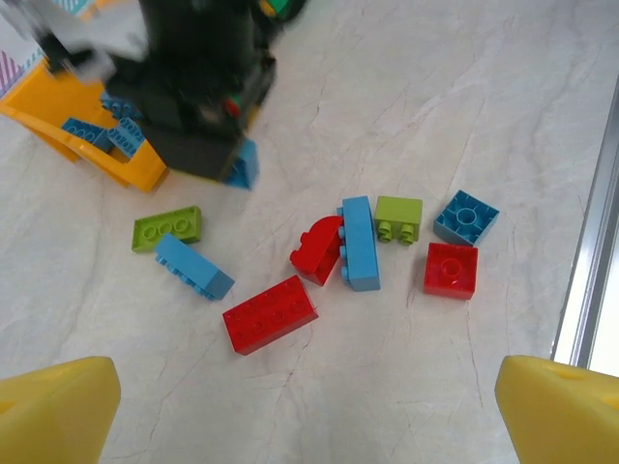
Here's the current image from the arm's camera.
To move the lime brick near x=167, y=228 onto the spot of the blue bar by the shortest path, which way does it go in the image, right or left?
Right
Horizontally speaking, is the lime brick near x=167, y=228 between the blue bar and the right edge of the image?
No
